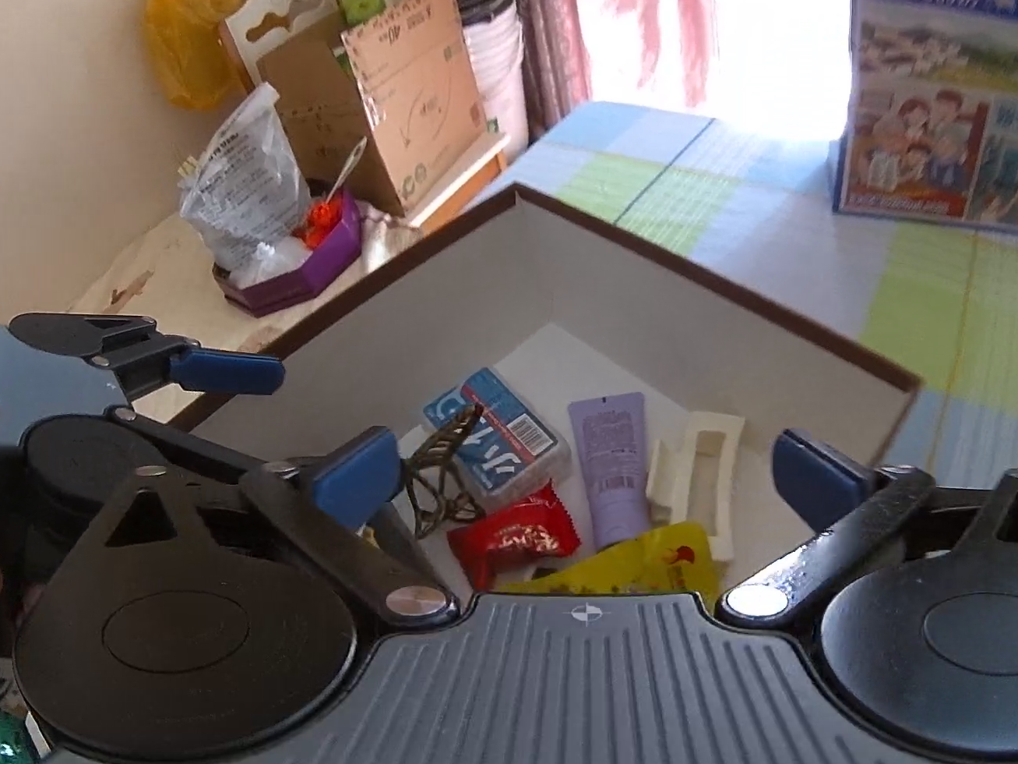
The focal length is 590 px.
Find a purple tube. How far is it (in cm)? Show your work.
Pixel: (611, 437)
Edge pixels: (583, 476), (646, 464)
Size in pixels = sqrt((646 - 583)^2 + (476 - 464)^2) = 64 px
Physical size: about 3.4 cm
Depth = focal length * physical size / size in pixels = 590 * 3.4 / 64 = 31.3 cm
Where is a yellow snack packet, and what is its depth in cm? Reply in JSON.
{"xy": [671, 557], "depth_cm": 24.5}
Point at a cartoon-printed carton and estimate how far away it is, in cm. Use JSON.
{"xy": [987, 5], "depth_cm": 29.0}
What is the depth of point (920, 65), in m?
0.341
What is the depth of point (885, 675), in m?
0.042
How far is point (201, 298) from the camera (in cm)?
102.0
